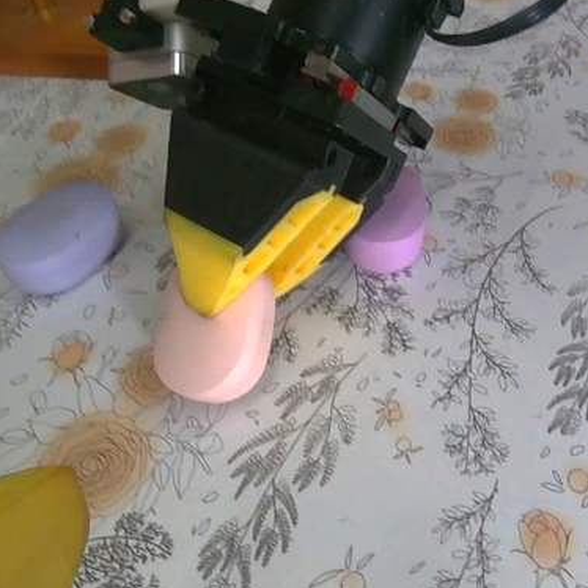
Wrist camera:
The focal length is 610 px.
### Can you estimate how wide the lilac-blue case located at (60, 238) actually is?
56 mm

### How far off is the lilac-blue case located at (60, 238) from the purple case located at (390, 224)?
145 mm

### Is the purple case located at (390, 224) or the pink case located at (214, 340) the nearer one?
the pink case

